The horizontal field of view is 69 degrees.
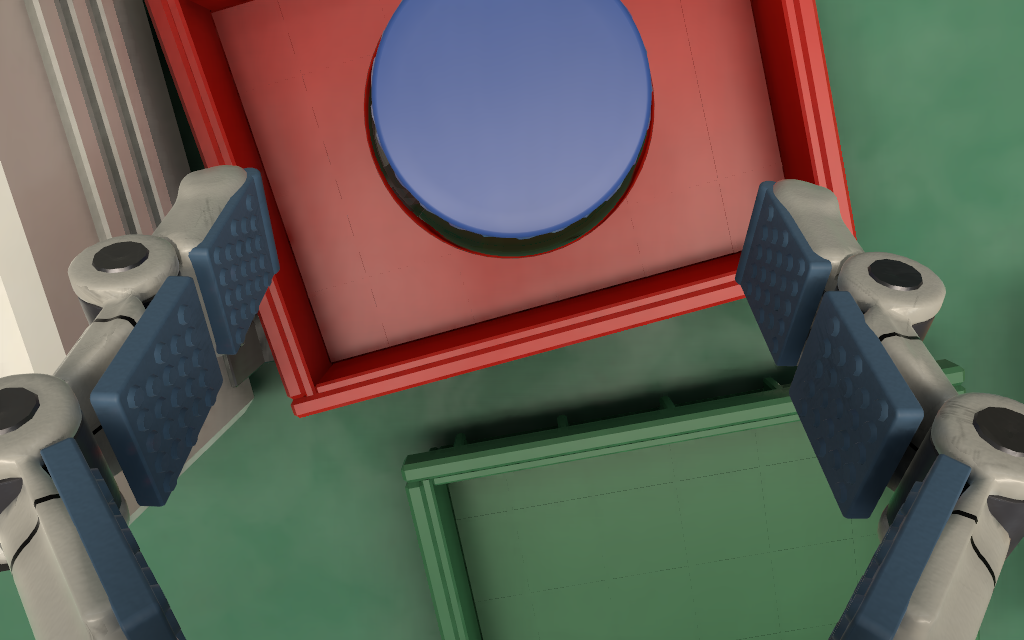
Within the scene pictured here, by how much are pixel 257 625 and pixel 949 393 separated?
29.6 cm

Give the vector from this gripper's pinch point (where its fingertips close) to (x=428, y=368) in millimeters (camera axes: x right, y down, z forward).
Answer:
(-28, 31, 115)

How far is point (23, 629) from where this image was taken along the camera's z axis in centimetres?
31.3

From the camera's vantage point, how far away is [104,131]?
20.4 cm

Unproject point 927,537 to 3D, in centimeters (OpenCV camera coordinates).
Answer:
(4.3, 2.3, 7.8)

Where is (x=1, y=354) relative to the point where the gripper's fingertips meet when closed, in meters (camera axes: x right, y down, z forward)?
(-0.114, 0.022, 0.028)

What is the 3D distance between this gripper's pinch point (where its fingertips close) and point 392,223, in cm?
13.8

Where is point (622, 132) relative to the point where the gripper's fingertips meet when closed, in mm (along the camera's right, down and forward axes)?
(19, -17, -14)

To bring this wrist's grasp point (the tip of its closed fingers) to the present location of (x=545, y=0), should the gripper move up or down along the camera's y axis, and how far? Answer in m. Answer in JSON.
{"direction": "up", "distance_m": 0.038}

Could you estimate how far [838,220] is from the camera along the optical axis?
12.8 cm

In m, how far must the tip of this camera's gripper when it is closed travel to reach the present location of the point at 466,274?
0.135

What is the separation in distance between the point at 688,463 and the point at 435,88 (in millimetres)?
210

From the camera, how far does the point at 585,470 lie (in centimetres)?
29.3

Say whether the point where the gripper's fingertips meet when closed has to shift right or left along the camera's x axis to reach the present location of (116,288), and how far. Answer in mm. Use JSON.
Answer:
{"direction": "left", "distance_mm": 56}

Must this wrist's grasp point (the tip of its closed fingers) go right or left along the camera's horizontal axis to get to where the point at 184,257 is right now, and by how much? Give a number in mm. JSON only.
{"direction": "left", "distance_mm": 51}

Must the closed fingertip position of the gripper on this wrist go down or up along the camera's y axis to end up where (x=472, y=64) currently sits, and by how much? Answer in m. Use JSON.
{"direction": "up", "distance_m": 0.028}

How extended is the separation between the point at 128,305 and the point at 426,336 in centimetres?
17.7

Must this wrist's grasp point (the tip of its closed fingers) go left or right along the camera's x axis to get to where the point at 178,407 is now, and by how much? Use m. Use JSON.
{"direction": "left", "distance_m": 0.048}

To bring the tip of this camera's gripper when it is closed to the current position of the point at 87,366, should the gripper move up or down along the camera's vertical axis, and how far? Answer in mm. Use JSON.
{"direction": "down", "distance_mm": 20}

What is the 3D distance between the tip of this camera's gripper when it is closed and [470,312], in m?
0.138
